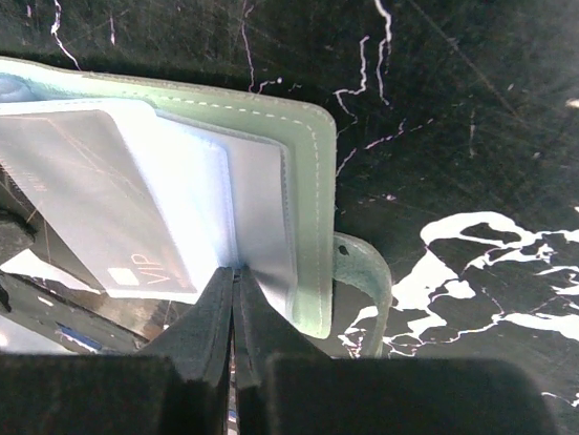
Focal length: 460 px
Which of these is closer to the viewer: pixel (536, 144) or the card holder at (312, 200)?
pixel (536, 144)
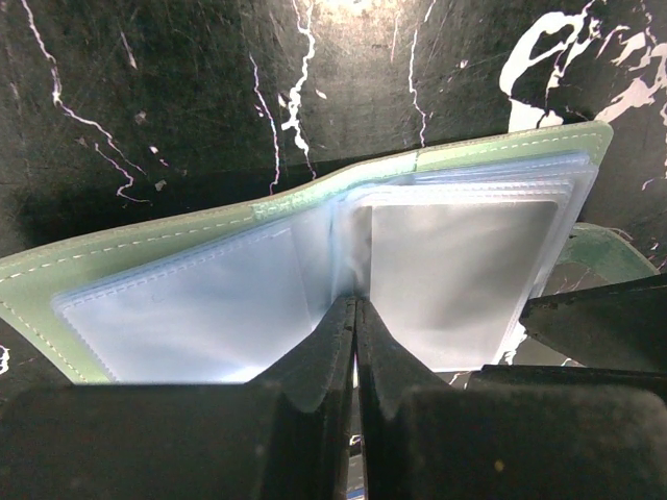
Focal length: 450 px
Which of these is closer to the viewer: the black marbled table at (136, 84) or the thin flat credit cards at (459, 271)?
the black marbled table
